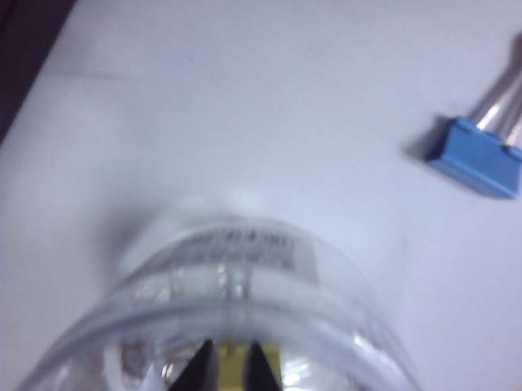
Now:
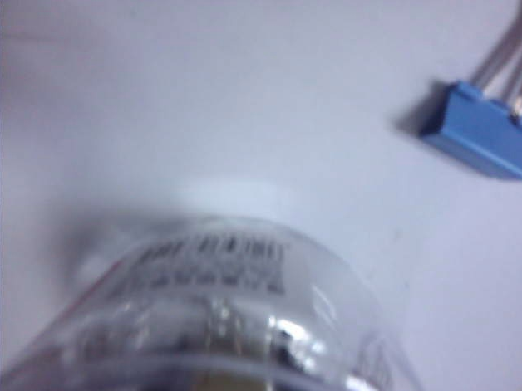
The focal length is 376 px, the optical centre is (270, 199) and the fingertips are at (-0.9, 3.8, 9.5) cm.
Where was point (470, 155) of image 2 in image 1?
[468, 177]
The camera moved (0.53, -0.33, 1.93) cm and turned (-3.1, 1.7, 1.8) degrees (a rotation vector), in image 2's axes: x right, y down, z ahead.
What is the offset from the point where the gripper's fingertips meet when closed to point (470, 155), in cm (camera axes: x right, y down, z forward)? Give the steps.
Same point in image 1: (468, 177)
Lens distortion: small
With the camera's turn undone = (468, 177) rotated by (3.1, -1.7, -1.8) degrees = (454, 151)
Disparity in x = 454 − 470 = -16 px
Pixels from centre = 454 − 270 = 184 px
Depth = (focal length × move right − pixels from centre × move ahead) / disparity = (376 × 0.53 − 184 × 1.93) / (-16) = (199.28 − 355.12) / (-16) = -155.84 / (-16) = 9.7 cm
Right of the camera = (x − centre x) × depth / focal length = (470 − 270) × 9.7 / 376 = 5.2 cm
Down from the camera = (y − centre y) × depth / focal length = (155 − 199) × 9.7 / 376 = -1.1 cm
From the fingertips = (right, down, depth) − fingertips = (5.2, -1.1, 9.7) − (-0.9, 3.8, 9.5) = (6.1, -4.9, 0.2) cm
Between the fingers? no
